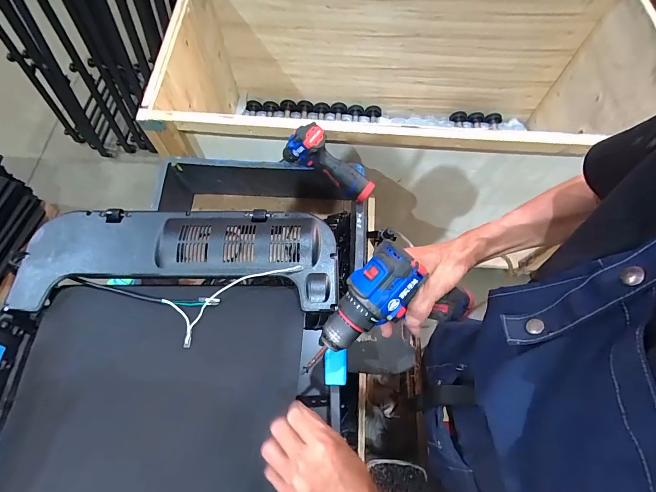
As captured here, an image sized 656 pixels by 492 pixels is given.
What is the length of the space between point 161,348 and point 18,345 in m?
0.208

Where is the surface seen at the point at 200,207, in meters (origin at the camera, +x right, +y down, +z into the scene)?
(-0.345, -0.104, 0.917)

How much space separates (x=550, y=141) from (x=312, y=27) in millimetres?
860

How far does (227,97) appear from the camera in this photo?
4.290 ft

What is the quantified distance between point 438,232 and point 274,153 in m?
0.624

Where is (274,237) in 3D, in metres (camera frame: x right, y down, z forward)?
(-0.083, -0.013, 0.527)

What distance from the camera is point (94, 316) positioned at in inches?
19.68

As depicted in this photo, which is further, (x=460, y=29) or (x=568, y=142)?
(x=460, y=29)

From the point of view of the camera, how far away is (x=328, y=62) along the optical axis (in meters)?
1.294

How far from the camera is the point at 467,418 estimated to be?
1.308 feet

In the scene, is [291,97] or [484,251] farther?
[291,97]

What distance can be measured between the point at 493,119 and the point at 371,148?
94.4cm

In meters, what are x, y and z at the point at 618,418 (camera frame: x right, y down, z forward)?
(0.188, 0.112, 0.221)

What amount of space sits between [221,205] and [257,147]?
0.709ft

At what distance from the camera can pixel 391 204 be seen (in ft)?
3.344

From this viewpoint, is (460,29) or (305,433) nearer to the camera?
(305,433)

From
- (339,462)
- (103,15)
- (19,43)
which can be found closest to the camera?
(339,462)

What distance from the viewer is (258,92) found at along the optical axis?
139.5cm

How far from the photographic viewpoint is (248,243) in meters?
0.522

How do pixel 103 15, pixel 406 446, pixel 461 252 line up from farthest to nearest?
pixel 103 15 → pixel 406 446 → pixel 461 252

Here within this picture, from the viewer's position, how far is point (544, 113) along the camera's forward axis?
4.684 ft

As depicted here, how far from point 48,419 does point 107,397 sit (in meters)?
0.068

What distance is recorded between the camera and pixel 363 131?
73.9 centimetres
